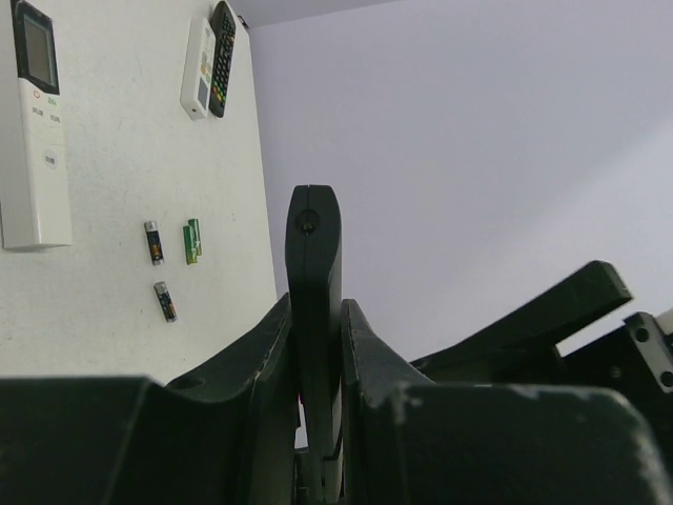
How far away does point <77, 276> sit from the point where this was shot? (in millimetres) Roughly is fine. About 300 millimetres
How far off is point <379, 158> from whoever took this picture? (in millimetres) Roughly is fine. About 807 millimetres
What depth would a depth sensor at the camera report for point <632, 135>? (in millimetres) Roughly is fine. About 752 millimetres
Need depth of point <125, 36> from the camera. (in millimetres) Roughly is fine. About 393 millimetres
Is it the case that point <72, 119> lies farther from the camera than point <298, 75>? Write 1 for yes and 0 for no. 0
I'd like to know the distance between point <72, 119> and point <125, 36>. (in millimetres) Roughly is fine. About 136 millimetres
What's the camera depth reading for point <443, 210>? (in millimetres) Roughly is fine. About 793 millimetres
